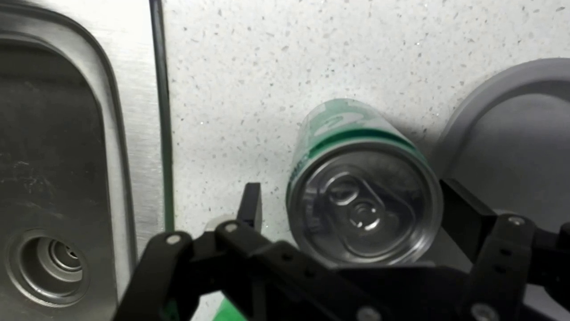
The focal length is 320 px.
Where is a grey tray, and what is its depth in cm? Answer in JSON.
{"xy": [501, 150], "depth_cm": 20.5}
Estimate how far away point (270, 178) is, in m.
0.225
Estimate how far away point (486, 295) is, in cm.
7.3
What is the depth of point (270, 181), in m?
0.226
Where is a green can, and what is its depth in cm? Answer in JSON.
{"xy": [365, 199], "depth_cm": 11.6}
